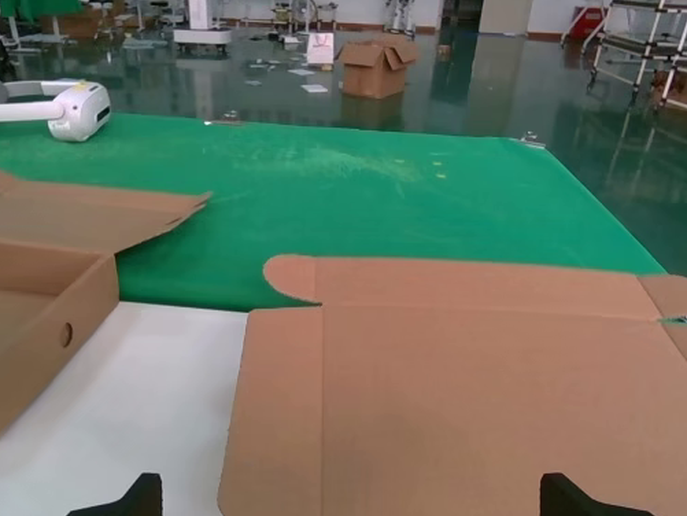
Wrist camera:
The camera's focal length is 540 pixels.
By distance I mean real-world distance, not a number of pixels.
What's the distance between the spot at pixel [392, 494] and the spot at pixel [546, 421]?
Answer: 4.0 inches.
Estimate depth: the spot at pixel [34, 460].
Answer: 12.8 inches.
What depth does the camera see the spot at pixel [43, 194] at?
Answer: 25.5 inches.
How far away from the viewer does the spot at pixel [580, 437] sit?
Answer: 11.3 inches.
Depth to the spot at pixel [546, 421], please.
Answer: 11.6 inches.
